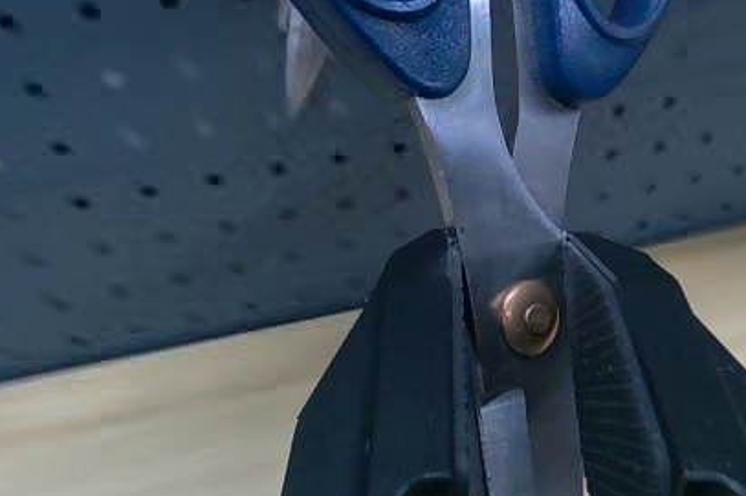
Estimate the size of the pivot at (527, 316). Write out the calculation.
True size ≈ 1.0 cm
Edges: (527, 280), (527, 355)
Size in pixels = 355 − 280 = 75 px
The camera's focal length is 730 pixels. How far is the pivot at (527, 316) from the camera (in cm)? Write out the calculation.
Depth = focal length × true size / size in pixels = 730 × 1.0 / 75 = 9.7 cm
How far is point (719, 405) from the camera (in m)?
0.066
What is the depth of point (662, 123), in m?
0.323
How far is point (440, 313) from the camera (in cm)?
8.0
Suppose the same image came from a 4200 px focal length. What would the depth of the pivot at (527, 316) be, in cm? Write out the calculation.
Depth = focal length × true size / size in pixels = 4200 × 1.0 / 75 = 56.0 cm
